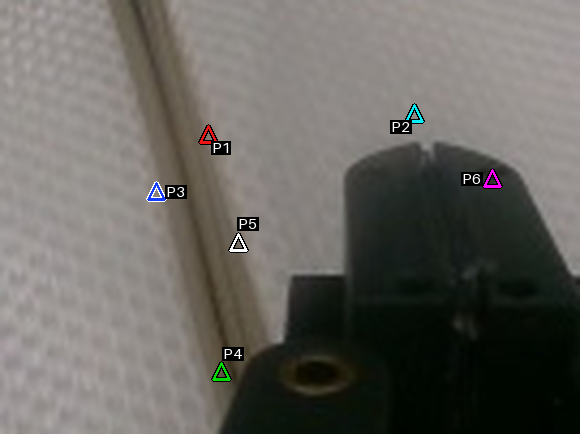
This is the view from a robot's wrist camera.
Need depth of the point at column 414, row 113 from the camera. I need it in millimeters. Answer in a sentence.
Seen from the camera, the point at column 414, row 113 lies at a depth of 172mm.
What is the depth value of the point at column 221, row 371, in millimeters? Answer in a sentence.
By my estimate, the point at column 221, row 371 is 147mm from the camera.
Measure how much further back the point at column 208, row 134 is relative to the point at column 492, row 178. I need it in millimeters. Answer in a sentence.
The distance from the camera to the point at column 208, row 134 minus the distance to the point at column 492, row 178 comes out to 71mm.
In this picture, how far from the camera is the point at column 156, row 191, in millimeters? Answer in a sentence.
The point at column 156, row 191 lies at roughly 160mm from the camera.
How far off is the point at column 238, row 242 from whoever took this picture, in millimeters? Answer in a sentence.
Relative to the camera, the point at column 238, row 242 sits at a depth of 157mm.
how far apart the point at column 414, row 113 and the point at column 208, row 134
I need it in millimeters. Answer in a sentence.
Measured point to point, the point at column 414, row 113 and the point at column 208, row 134 are 38mm apart.
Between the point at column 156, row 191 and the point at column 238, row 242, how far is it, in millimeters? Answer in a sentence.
Going straight from the point at column 238, row 242 to the point at column 156, row 191 covers 17mm.
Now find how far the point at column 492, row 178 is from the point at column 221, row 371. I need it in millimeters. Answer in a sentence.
The point at column 221, row 371 and the point at column 492, row 178 are 67mm apart.
